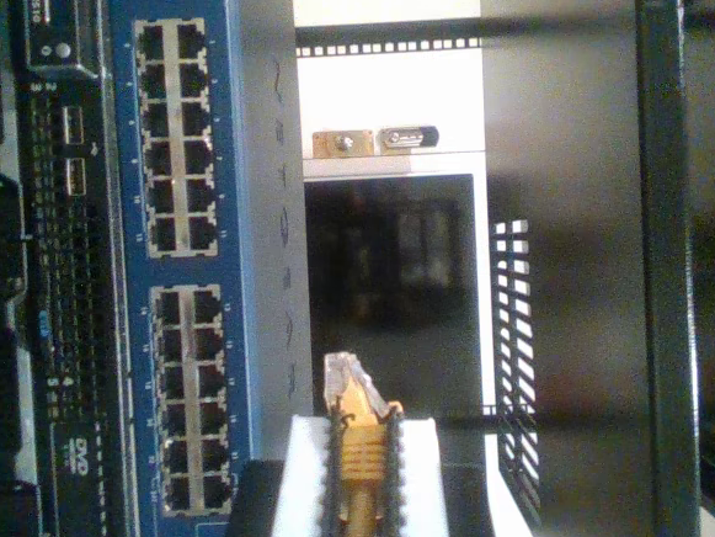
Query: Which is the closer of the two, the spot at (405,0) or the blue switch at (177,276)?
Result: the blue switch at (177,276)
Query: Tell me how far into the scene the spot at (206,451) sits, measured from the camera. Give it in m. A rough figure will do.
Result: approximately 0.29 m
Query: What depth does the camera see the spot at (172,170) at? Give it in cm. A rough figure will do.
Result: approximately 29 cm
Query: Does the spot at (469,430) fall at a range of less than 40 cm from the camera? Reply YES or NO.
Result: NO
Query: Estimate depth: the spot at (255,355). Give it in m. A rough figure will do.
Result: approximately 0.30 m
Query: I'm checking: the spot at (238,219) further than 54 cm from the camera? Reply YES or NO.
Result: NO
